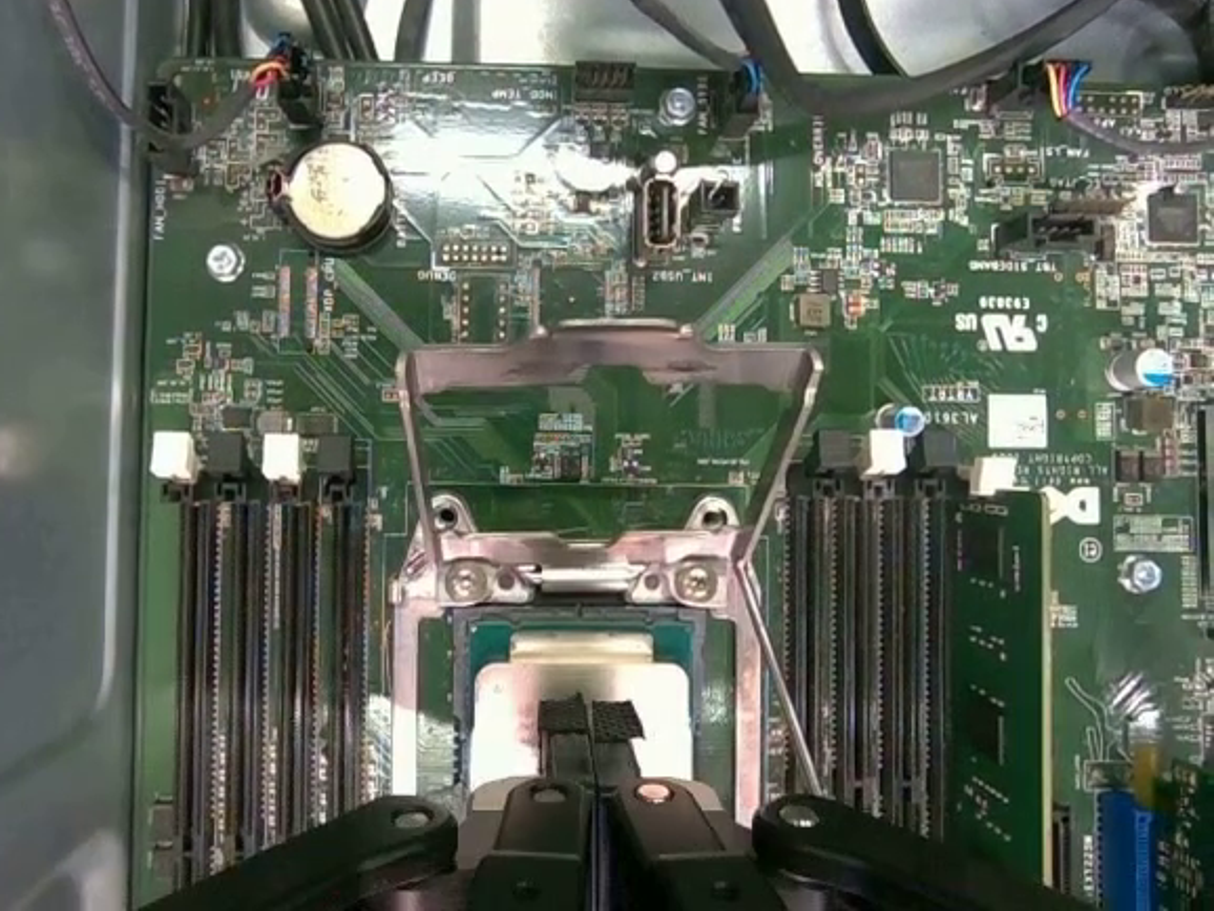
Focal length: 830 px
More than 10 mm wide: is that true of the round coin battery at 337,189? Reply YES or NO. YES
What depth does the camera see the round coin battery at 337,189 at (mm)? about 169 mm
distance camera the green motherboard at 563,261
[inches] about 6.9 in
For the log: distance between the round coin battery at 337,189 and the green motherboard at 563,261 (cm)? about 4.9 cm
